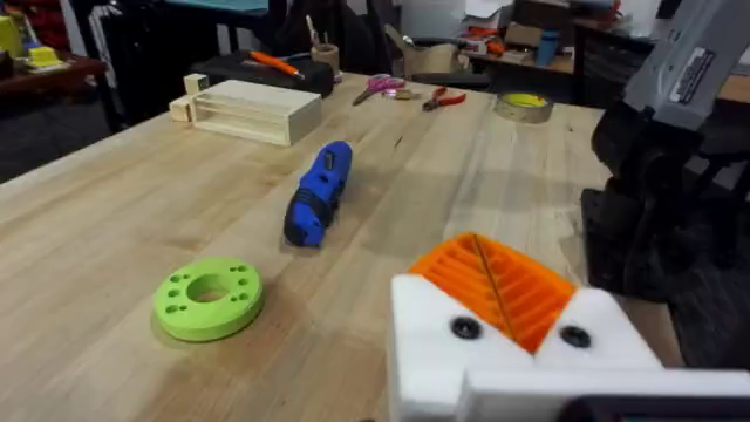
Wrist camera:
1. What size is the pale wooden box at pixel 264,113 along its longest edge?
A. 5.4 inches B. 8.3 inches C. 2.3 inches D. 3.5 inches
B. 8.3 inches
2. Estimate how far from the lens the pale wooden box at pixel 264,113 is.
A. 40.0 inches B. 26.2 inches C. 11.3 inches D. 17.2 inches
B. 26.2 inches
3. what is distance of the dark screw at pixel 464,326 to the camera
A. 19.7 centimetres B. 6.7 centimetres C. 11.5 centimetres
C. 11.5 centimetres
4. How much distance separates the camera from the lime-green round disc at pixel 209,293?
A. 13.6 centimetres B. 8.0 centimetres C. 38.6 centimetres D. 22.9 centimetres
C. 38.6 centimetres
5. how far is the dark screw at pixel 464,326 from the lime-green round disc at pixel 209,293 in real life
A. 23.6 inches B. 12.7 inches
B. 12.7 inches
